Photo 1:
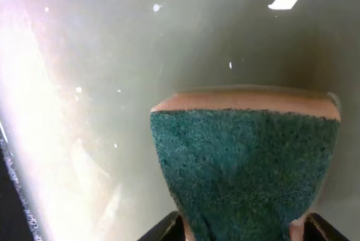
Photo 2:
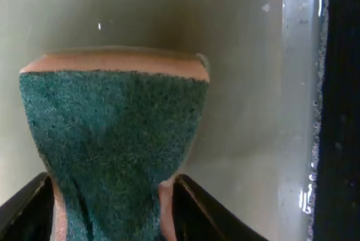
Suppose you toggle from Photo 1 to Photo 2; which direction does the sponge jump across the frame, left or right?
left
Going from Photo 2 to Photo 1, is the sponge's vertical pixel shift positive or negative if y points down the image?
positive
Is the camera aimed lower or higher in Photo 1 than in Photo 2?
higher
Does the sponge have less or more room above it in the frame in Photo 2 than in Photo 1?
less
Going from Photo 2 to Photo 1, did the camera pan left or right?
left
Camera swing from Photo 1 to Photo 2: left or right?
right
